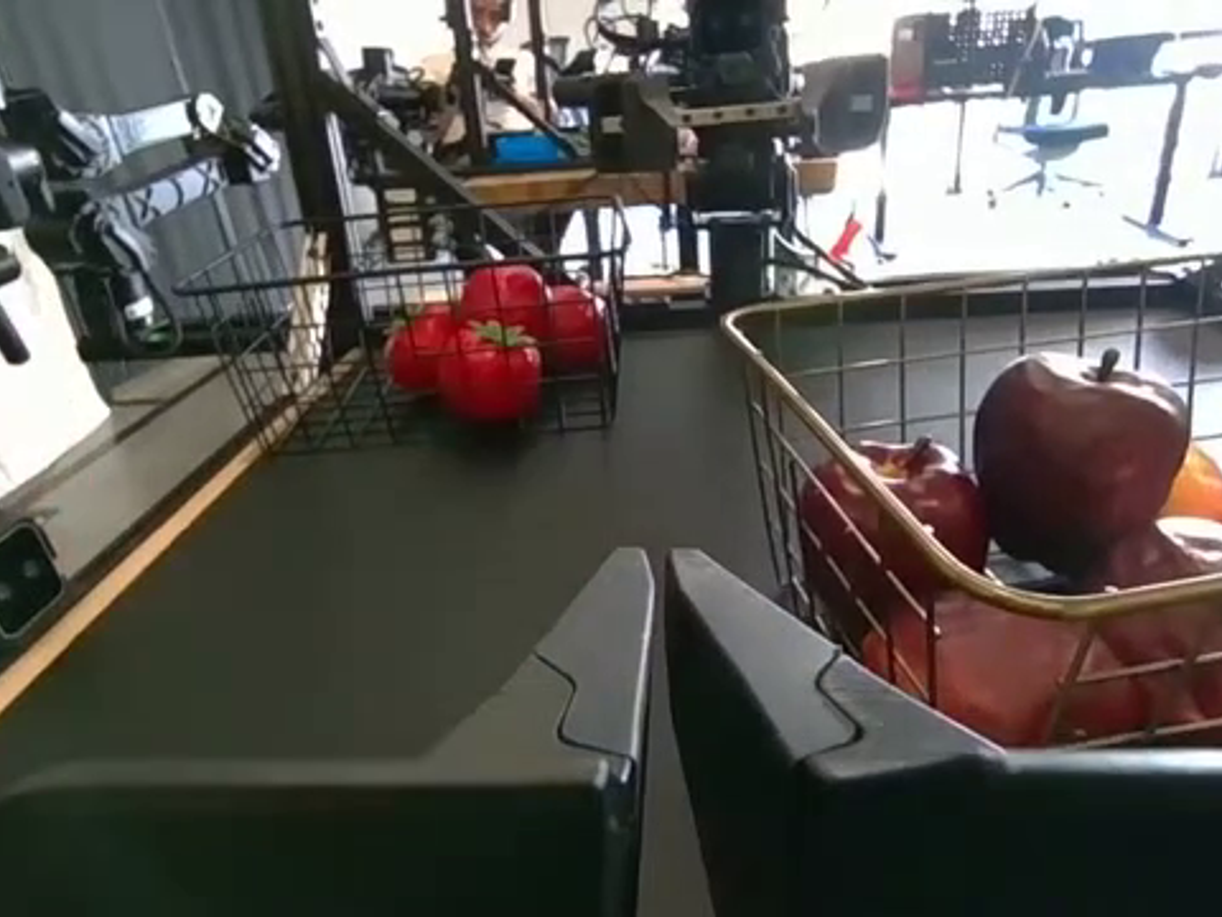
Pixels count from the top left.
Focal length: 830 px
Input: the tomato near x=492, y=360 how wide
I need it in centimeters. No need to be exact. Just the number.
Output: 7
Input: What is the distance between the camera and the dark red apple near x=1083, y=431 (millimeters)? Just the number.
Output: 284
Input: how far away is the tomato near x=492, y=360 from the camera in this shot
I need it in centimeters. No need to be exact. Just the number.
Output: 56
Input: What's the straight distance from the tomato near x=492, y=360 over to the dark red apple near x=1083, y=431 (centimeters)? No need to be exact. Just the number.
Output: 37
